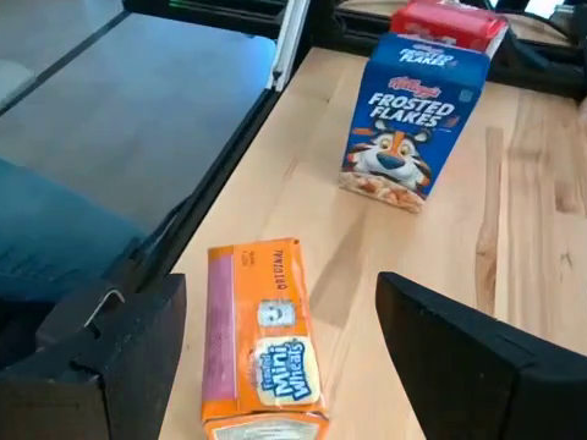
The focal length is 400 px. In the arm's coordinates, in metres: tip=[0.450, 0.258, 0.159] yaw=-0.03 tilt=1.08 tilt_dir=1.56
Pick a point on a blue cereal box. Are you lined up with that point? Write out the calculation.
Blue cereal box: at (424, 77)
Going straight down, the gripper lands at: (281, 346)
Gap right in the image ≈ 0.101 m
Gap up in the image ≈ 0.178 m
Image right, in the arm's axes = (cos(yaw), sin(yaw)) = (cos(-0.03), sin(-0.03)) = (1.000, -0.030)
Image up, in the arm's axes = (-sin(yaw), cos(yaw)) = (0.030, 1.000)
Move = gap right × image right + gap up × image up = 0.101 × (1.000, -0.030) + 0.178 × (0.030, 1.000) = (0.106, 0.175) m
Target = tip + move = (0.450, 0.258) + (0.106, 0.175) = (0.556, 0.433) m
Distance to move = √(0.106² + 0.175²) = 0.205 m
Lined up (within 0.02 m)? 0.205 ≥ 0.02, so no
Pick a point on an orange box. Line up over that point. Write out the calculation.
Orange box: at (263, 402)
Going straight down, the gripper lands at: (281, 346)
Gap right in the image ≈ -0.006 m
Gap up in the image ≈ -0.017 m
Image right, in the arm's axes = (cos(yaw), sin(yaw)) = (cos(-0.03), sin(-0.03)) = (1.000, -0.030)
Image up, in the arm's axes = (-sin(yaw), cos(yaw)) = (0.030, 1.000)
Move = gap right × image right + gap up × image up = -0.006 × (1.000, -0.030) + (-0.017) × (0.030, 1.000) = (-0.007, -0.017) m
Target = tip + move = (0.450, 0.258) + (-0.007, -0.017) = (0.443, 0.241) m
Distance to move = √((-0.007)² + (-0.017)²) = 0.018 m
Lined up already (within 0.02 m)? 0.018 < 0.02, so yes
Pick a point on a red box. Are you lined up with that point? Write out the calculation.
Red box: at (451, 23)
Going straight down, the gripper lands at: (281, 346)
Gap right in the image ≈ 0.137 m
Gap up in the image ≈ 0.240 m
Image right, in the arm's axes = (cos(yaw), sin(yaw)) = (cos(-0.03), sin(-0.03)) = (1.000, -0.030)
Image up, in the arm's axes = (-sin(yaw), cos(yaw)) = (0.030, 1.000)
Move = gap right × image right + gap up × image up = 0.137 × (1.000, -0.030) + 0.240 × (0.030, 1.000) = (0.144, 0.236) m
Target = tip + move = (0.450, 0.258) + (0.144, 0.236) = (0.594, 0.494) m
Distance to move = √(0.144² + 0.236²) = 0.276 m
Lined up (within 0.02 m)? 0.276 ≥ 0.02, so no
